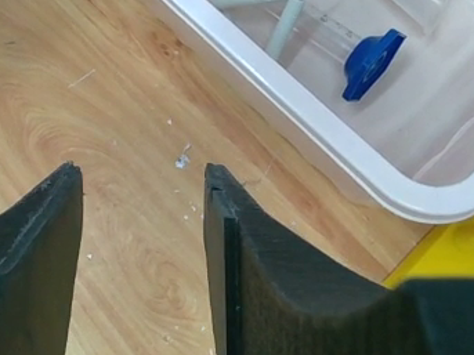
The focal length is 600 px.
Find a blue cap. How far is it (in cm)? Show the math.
Pixel: (372, 55)
Endpoints: (343, 94), (392, 29)
Apparent size = sqrt((392 - 343)^2 + (94 - 29)^2) = 81 px
Real size ≈ 4.9 cm
Distance from the camera = focal length * real size / apparent size = 600 * 4.9 / 81 = 36.3 cm
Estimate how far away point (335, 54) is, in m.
0.40
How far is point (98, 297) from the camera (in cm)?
37.4
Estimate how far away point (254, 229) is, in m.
0.10
